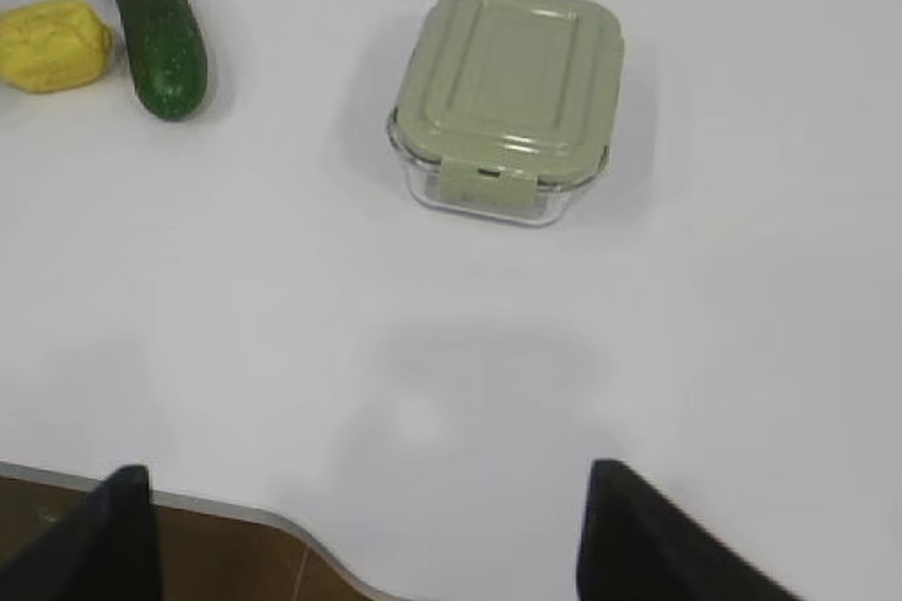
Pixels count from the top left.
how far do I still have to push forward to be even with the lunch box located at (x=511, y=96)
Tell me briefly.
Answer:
Roughly 331 millimetres ahead of the tips.
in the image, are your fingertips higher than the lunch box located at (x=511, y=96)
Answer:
No.
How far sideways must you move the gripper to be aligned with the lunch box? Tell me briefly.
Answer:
Looks like 77 millimetres to the right.
